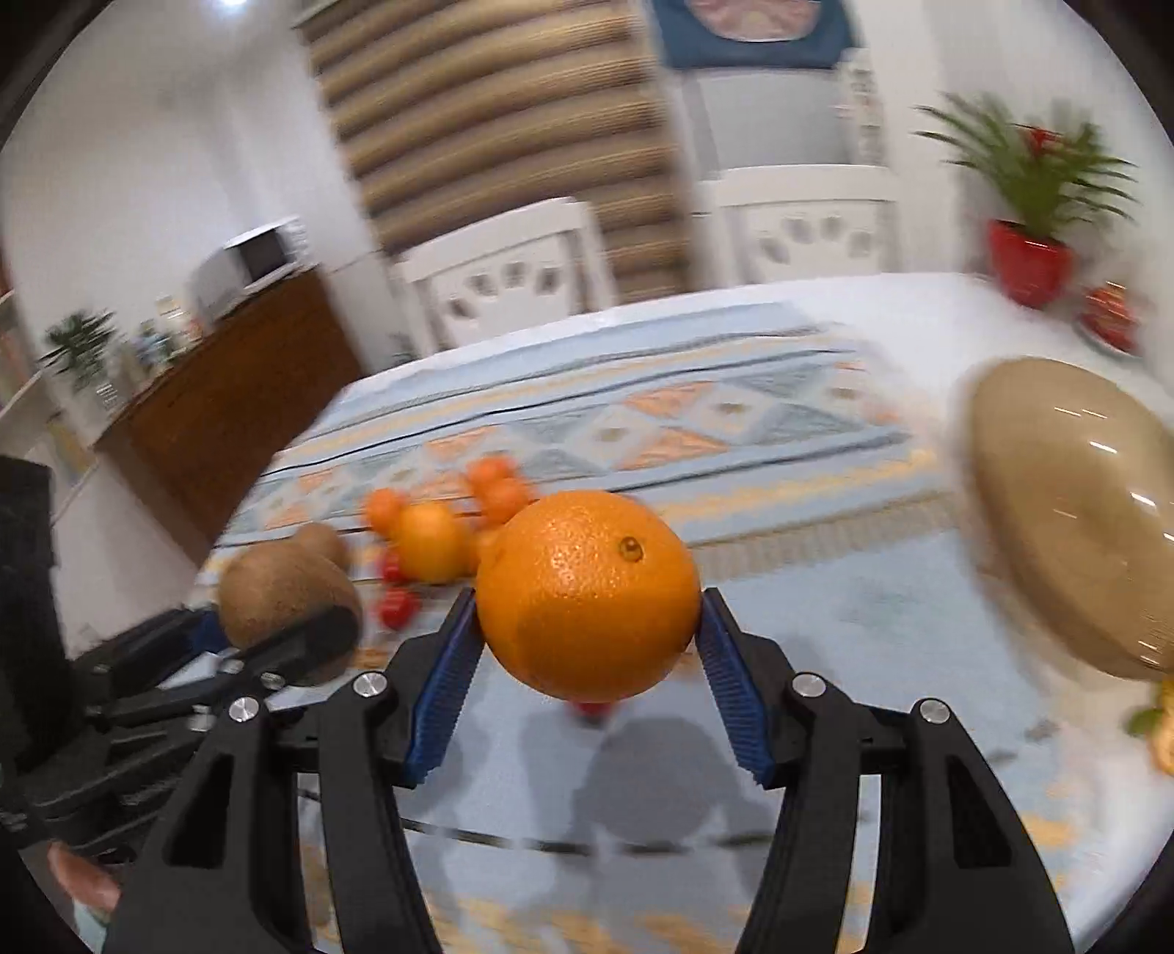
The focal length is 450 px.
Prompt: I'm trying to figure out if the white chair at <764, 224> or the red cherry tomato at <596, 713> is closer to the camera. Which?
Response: the red cherry tomato

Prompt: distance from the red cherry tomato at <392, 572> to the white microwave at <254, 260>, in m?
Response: approximately 1.681 m

